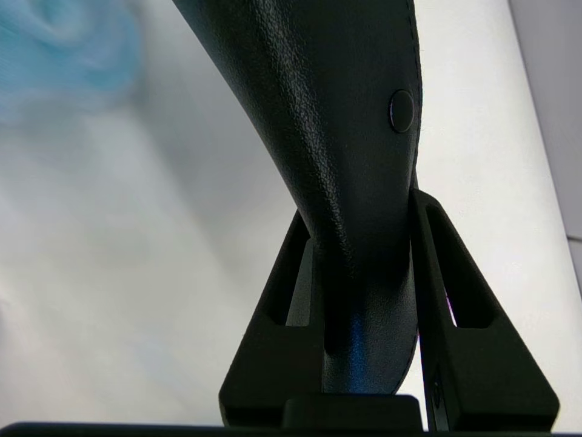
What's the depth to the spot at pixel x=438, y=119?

363 mm

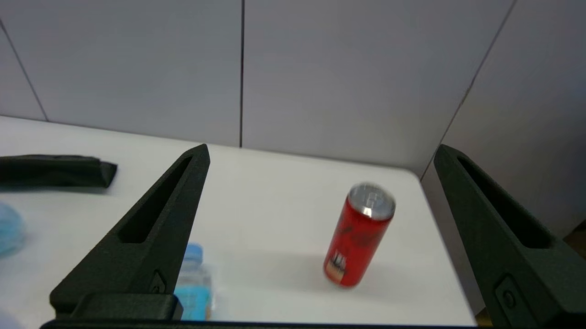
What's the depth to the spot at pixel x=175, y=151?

651 mm

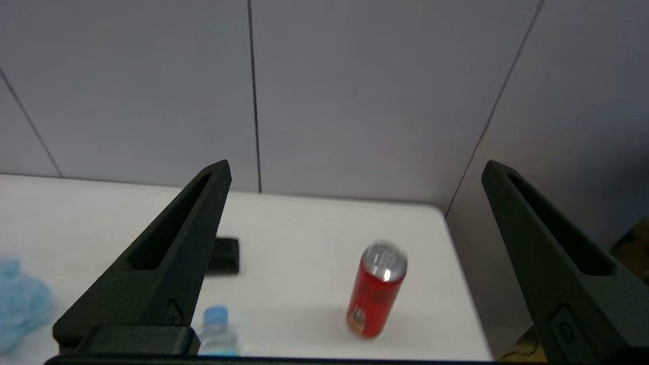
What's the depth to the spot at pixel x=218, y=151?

582 mm

